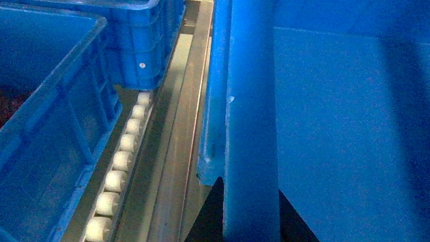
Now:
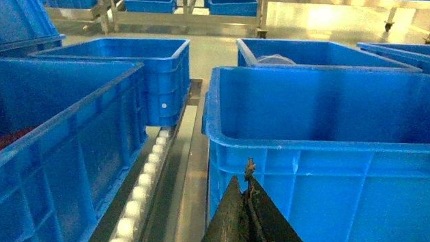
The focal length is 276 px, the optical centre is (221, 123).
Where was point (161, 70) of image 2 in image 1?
[135, 23]
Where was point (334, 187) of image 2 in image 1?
out of view
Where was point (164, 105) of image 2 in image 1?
[142, 65]
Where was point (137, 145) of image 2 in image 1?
[105, 127]
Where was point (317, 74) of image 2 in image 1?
hidden
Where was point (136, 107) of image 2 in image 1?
[97, 87]
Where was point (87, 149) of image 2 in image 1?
[13, 200]
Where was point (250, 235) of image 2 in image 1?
on the gripper
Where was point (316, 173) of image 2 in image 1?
out of view
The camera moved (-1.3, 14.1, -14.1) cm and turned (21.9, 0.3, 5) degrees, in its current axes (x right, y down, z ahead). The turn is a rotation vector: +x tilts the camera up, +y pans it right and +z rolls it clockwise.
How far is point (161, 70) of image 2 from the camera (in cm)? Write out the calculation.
Match in image 1: (135, 23)
Lens distortion: small
Without the rotation = (135, 23) rotated by (-21.9, -0.3, -5) degrees = (135, 140)
Parallax in y = 140 − 70 = 70 px
Pixels from centre = 140 − 123 = 17 px
Depth = (focal length × move down − pixels from centre × move ahead) / parallax = (276 × 14.1 − 17 × (-14.1)) / 70 = (3891.6 − (-239.7)) / 70 = 4131.3 / 70 = 59.0 cm
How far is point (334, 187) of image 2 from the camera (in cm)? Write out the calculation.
Match in image 1: out of view, so can't triangulate
Depth ≈ 25.0 cm
